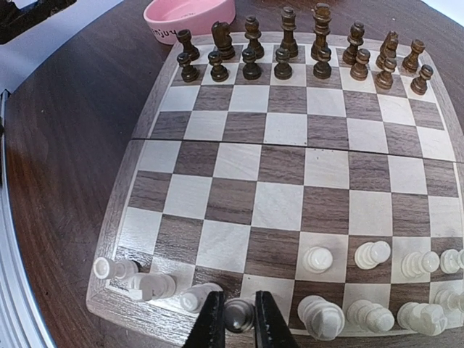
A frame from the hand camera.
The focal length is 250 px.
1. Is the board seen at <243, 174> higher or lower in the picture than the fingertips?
Higher.
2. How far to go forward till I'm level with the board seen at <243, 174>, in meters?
Around 0.088 m.
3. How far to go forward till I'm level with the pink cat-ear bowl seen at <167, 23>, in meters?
Around 0.239 m.
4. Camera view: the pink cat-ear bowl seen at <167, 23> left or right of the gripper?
Left.
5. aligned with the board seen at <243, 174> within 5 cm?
Yes.
